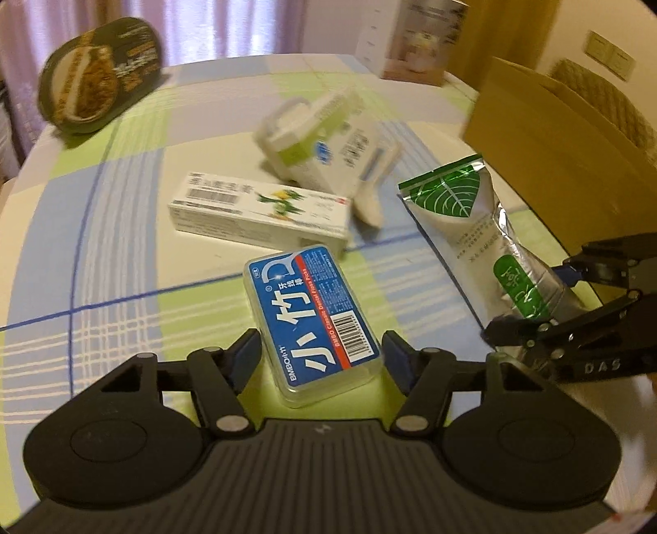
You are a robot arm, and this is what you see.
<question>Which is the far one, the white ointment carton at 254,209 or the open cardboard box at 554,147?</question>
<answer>Looks like the open cardboard box.</answer>
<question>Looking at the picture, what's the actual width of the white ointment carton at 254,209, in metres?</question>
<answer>0.045 m, roughly.</answer>
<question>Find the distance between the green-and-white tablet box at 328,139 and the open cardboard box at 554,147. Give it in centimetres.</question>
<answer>Just about 24.2 cm.</answer>
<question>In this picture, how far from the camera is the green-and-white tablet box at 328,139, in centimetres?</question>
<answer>Roughly 22.1 cm.</answer>
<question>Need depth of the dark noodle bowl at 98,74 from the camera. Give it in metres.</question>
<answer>Roughly 0.241 m from the viewpoint.</answer>
